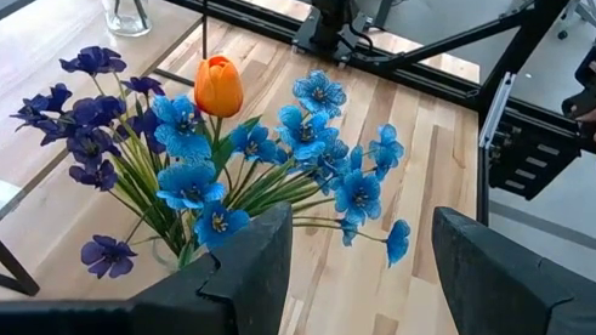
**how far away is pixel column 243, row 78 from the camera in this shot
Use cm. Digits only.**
75.8

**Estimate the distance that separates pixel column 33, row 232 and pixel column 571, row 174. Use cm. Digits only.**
237.4

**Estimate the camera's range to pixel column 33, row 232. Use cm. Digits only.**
51.8

